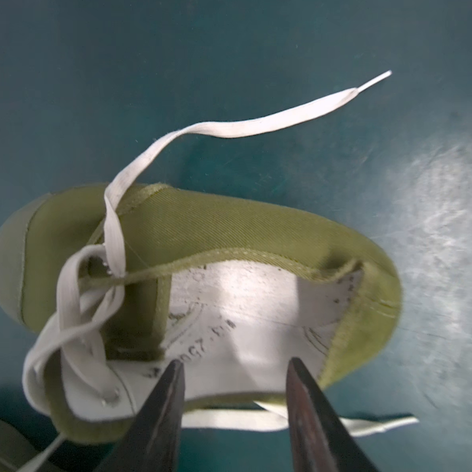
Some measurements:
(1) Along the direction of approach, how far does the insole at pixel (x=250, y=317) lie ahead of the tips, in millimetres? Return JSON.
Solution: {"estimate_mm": 53}
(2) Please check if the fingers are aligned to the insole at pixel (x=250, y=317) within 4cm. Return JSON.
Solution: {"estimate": true}
